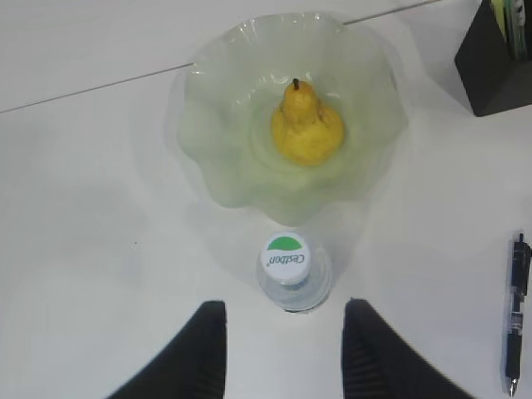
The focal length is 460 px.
Horizontal direction for moving the black pen holder at pixel (x=499, y=82) to the yellow pear? (left/right)
Answer:
left
The yellow pear is fixed. To meet it, should the bottle cap at pixel (x=285, y=252) go farther from the camera or closer to the camera? Reply with one of those two words.
Answer:
farther
Across the image, toward the bottle cap at pixel (x=285, y=252), which way does the black pen holder at pixel (x=499, y=82) need to go? Left or right?
Answer:
left
Determine whether the yellow pear is down or up from the bottle cap at pixel (x=285, y=252) in the image.
Answer:
up
